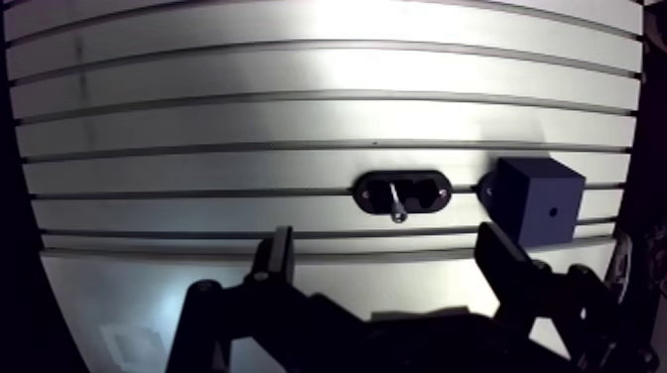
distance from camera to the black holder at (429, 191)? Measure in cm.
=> Roughly 37.8 centimetres from the viewpoint.
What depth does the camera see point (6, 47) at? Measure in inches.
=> Close to 12.9 inches.
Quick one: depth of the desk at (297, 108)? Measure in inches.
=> Somewhere near 14.4 inches.
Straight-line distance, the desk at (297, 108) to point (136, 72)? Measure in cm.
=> approx 17.3 centimetres
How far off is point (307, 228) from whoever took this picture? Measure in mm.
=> It's 409 millimetres away.
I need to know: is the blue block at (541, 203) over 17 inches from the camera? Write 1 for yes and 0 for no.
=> 0
